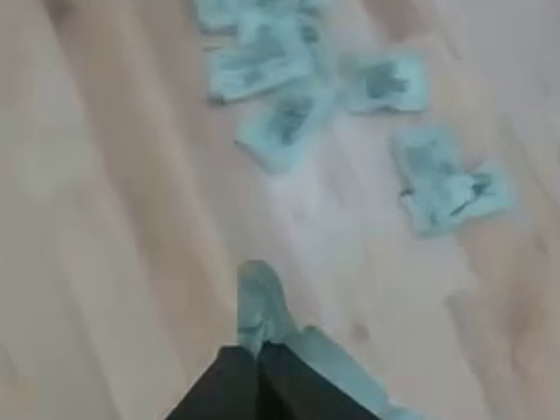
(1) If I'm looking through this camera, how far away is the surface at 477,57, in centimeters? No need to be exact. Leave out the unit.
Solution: 43
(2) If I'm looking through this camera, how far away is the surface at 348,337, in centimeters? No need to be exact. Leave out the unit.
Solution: 40
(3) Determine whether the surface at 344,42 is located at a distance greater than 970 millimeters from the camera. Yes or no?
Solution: no
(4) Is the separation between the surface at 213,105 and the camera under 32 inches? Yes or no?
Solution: yes
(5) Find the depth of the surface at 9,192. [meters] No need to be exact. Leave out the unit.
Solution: 0.37
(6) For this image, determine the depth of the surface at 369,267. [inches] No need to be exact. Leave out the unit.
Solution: 16
